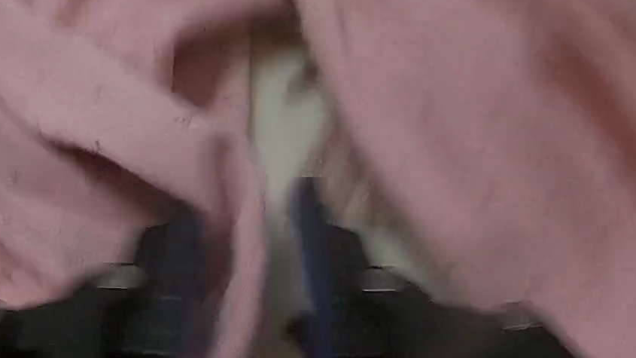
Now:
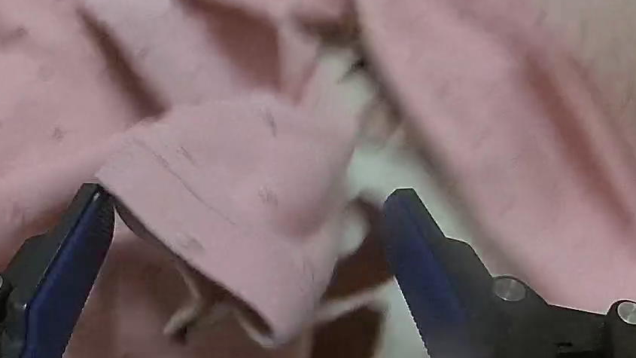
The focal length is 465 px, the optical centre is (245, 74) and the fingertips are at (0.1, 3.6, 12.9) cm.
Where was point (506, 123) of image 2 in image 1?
[526, 152]
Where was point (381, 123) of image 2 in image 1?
[337, 178]
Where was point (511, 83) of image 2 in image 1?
[529, 79]
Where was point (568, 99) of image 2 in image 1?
[617, 84]
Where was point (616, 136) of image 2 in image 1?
out of view
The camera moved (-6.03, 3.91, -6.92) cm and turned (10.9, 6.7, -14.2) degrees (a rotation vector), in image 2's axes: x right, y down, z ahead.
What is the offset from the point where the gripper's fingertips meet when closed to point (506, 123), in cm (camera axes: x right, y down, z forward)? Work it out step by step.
In image 1: (526, 152)
Lens distortion: large, but it mostly cancels out here
Without the rotation = (526, 152) rotated by (-10.9, -6.7, 14.2) degrees = (434, 301)
Disparity in y = 301 − 123 = 178 px
Pixels from centre = 301 − 74 = 227 px
Depth = (focal length × move down − pixels from centre × move ahead) ÷ disparity = (465 × 3.91 − 227 × (-6.92)) ÷ 178 = (1818.15 − (-1570.84)) ÷ 178 = 3388.99 ÷ 178 = 19.0 cm
Right of the camera ≈ 12.1 cm
Down from the camera ≈ 2.2 cm
Offset = (right, down, depth) − fingertips = (12.1, 2.2, 19.0) − (0.1, 3.6, 12.9) = (12.0, -1.4, 6.1) cm
Is that point where the fingertips would close? no
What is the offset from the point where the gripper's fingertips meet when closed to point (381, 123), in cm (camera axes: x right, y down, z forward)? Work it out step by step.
In image 1: (337, 178)
Lens distortion: small
Without the rotation = (337, 178) rotated by (-10.9, -6.7, 14.2) degrees = (245, 288)
Disparity in y = 288 − 123 = 165 px
Pixels from centre = 288 − 74 = 214 px
Depth = (focal length × move down − pixels from centre × move ahead) ÷ disparity = (465 × 3.91 − 214 × (-6.92)) ÷ 165 = (1818.15 − (-1480.88)) ÷ 165 = 3299.03 ÷ 165 = 20.0 cm
Right of the camera ≈ 6.1 cm
Down from the camera ≈ 2.2 cm
Offset = (right, down, depth) − fingertips = (6.1, 2.2, 20.0) − (0.1, 3.6, 12.9) = (6.0, -1.4, 7.1) cm
Is that point where the fingertips would close? no
